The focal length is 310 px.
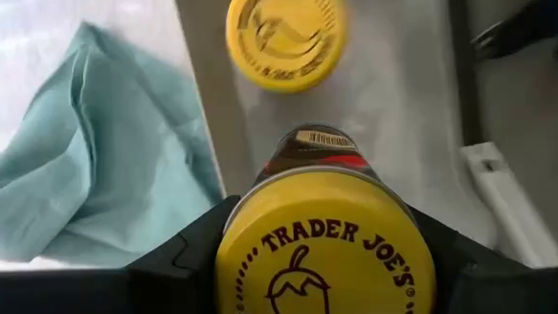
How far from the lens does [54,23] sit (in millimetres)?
237

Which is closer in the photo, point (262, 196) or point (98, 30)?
point (262, 196)

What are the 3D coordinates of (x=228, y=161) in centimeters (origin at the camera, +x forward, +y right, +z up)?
(17.8, -2.9, -0.2)

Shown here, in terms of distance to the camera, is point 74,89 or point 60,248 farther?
point 60,248

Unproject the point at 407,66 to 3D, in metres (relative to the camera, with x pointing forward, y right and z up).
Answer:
(0.232, 0.096, 0.068)

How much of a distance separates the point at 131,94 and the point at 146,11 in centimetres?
6.5

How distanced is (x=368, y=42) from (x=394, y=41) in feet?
0.065

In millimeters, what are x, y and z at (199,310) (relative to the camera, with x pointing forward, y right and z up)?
(62, -16, -31)

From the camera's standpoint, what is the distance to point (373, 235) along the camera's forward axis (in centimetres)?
5.8

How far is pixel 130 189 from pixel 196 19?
0.140 m

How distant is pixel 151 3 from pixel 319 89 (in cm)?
14.1

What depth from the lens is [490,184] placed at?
20.5 cm

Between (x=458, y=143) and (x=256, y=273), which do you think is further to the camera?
(x=458, y=143)

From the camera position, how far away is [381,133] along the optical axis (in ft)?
0.772

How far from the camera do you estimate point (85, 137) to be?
213 mm

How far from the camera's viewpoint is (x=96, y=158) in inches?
8.69

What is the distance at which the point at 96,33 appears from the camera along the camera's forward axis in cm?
23.1

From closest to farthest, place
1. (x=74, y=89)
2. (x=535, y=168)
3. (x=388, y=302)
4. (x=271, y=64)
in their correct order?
(x=388, y=302)
(x=271, y=64)
(x=74, y=89)
(x=535, y=168)

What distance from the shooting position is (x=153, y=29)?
23.6cm

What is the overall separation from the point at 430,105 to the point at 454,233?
0.183 meters

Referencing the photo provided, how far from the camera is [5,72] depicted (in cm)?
24.5

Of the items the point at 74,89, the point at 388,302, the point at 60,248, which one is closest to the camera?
the point at 388,302

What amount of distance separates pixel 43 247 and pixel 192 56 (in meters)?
0.180
